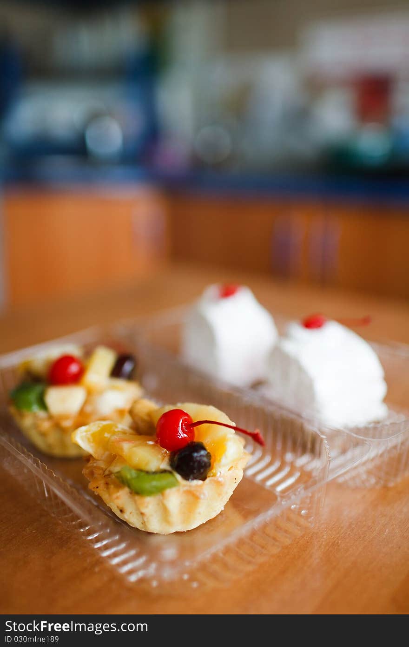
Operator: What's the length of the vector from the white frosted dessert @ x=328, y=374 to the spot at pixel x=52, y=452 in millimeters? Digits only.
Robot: 141
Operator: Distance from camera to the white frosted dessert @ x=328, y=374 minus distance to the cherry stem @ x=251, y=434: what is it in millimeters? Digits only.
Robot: 69
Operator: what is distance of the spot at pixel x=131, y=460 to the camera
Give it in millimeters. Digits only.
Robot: 315
